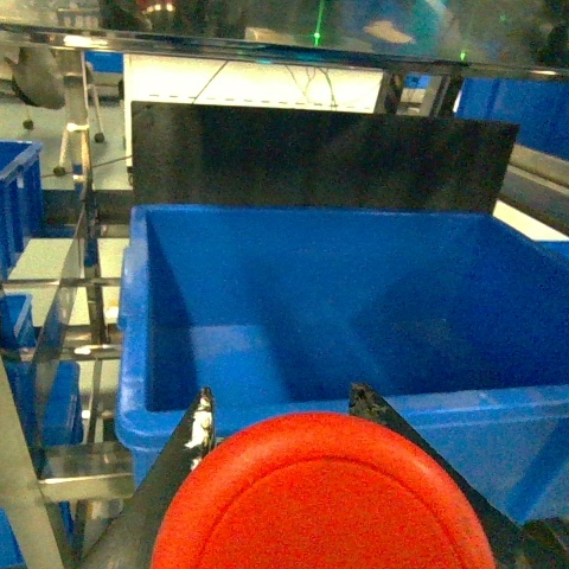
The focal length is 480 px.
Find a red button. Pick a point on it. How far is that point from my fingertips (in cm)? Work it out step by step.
Where the fingertips would meet: pixel (283, 402), depth: about 10.0 cm
Red button: pixel (319, 497), depth: about 6.0 cm
Ahead = object depth - fingertip depth = 6.0 - 10.0 = -4.0 cm
Right of the fingertips: about 0.1 cm
Down from the fingertips: about 0.3 cm
Total distance = sqrt(ahead^2 + right^2 + down^2) = sqrt((-4.0)^2 + 0.1^2 + 0.3^2) = 4.0 cm
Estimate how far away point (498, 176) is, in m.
0.633
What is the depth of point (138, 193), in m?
0.559
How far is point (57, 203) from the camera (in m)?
0.994
